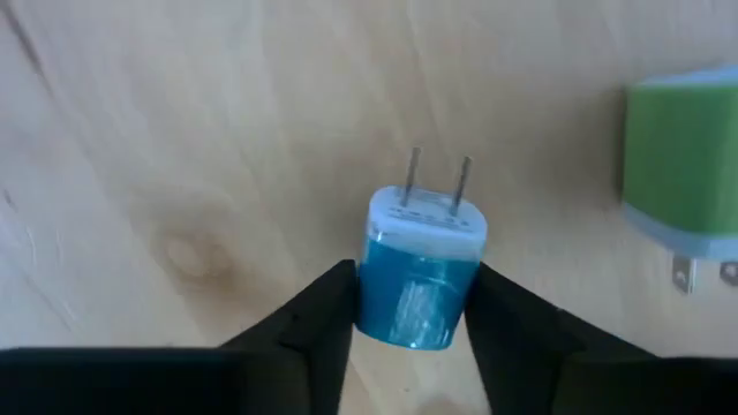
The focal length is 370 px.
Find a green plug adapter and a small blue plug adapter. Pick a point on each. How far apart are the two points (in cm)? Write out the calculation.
Green plug adapter: pixel (686, 173), depth ≈ 8.2 cm
Small blue plug adapter: pixel (421, 271), depth ≈ 8.8 cm
Gap across the image ≈ 6.2 cm
Depth gap = 8.8 − 8.2 = 0.6 cm
Straight-line distance = √(gap across the image² + depth gap²) = √(6.2² + 0.6²) = 6.2 cm
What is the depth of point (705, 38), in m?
0.095
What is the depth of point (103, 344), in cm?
13.9
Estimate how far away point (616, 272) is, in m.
0.118
